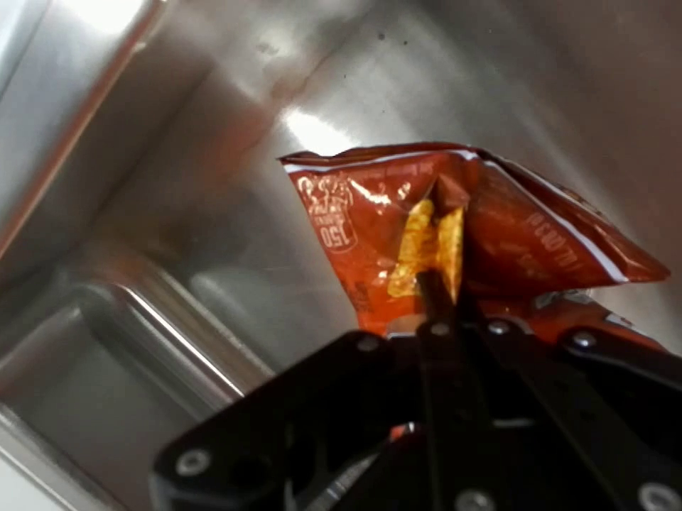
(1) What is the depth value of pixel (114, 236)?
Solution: 28.0 centimetres
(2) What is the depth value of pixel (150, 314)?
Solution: 30.0 centimetres
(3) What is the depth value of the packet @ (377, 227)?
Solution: 15.5 centimetres
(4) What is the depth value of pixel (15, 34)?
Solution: 15.1 centimetres
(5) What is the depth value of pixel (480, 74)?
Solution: 22.5 centimetres
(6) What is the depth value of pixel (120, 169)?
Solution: 22.1 centimetres
